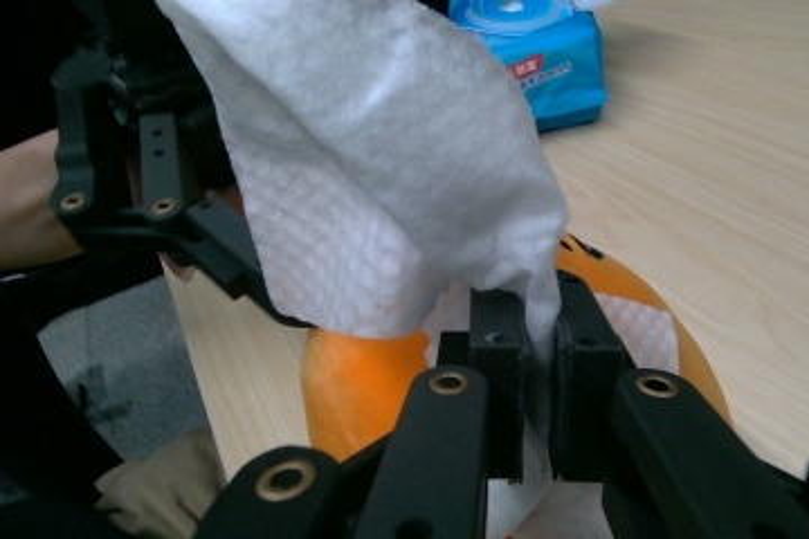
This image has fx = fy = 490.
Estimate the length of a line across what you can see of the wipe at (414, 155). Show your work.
True span ≈ 5.6 cm
Opposite edges: (250, 219), (529, 112)
Apparent span = √((529 − 250)² + (219 − 112)²) = 299 px
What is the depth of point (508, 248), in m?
0.09
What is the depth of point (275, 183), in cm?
8.9
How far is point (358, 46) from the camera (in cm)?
7.0
